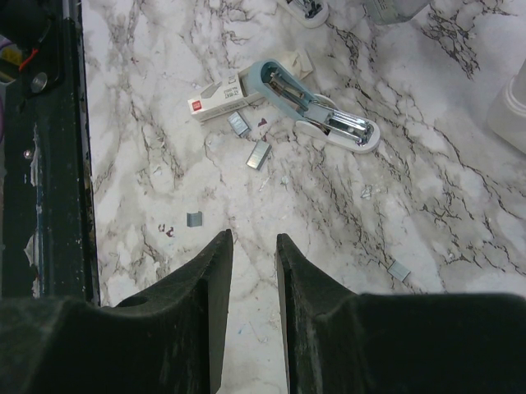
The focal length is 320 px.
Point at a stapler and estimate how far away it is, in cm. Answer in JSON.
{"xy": [318, 118], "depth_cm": 26.0}
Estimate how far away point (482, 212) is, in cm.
22.1
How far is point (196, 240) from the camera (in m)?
0.297
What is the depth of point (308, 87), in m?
0.291
